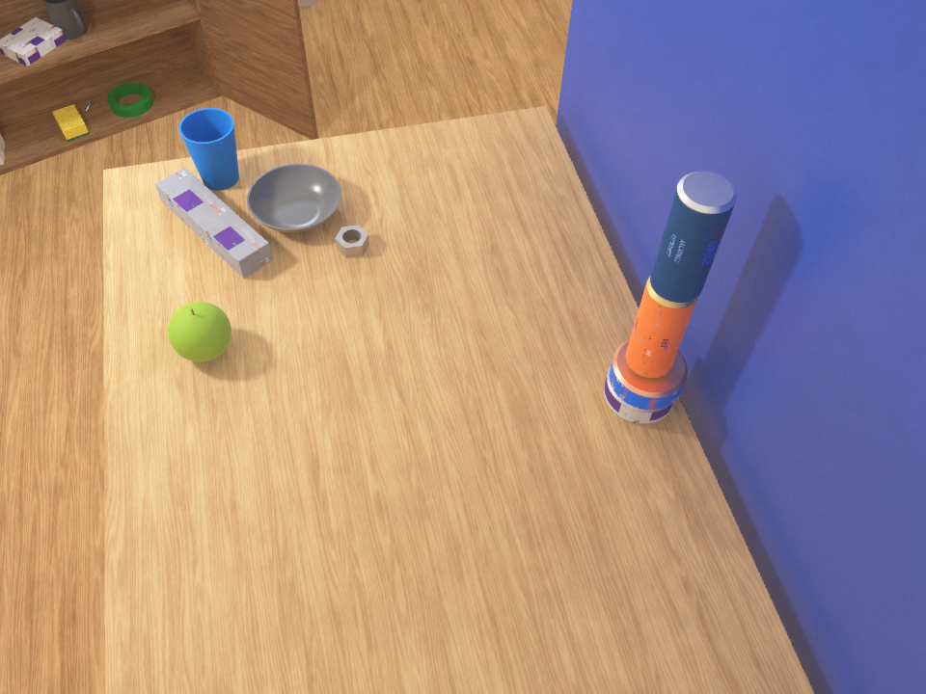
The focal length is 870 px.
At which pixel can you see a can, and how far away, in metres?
[657,333], 0.909 metres

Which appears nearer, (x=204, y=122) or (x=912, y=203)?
(x=912, y=203)

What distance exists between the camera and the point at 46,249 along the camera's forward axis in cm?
202.3

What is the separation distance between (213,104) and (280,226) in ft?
4.299

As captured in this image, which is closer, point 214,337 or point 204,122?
point 214,337

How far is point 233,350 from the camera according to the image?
107.5 cm

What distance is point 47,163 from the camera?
2.190 metres

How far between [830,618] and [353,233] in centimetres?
73.3

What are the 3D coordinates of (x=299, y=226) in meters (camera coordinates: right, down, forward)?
(-0.224, -0.166, 1.194)

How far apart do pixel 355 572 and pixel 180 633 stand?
182mm

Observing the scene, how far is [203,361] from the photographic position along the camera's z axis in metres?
1.049

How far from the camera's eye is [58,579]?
5.132 ft

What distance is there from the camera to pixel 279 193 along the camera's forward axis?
122.5 centimetres

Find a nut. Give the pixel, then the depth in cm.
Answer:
[352,235], 117.9 cm

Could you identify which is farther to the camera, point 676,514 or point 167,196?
point 167,196

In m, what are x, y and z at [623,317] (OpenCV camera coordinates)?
(0.206, -0.038, 1.117)

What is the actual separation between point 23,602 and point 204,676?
876mm

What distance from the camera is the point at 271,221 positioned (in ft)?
3.916

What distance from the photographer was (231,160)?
3.944 feet
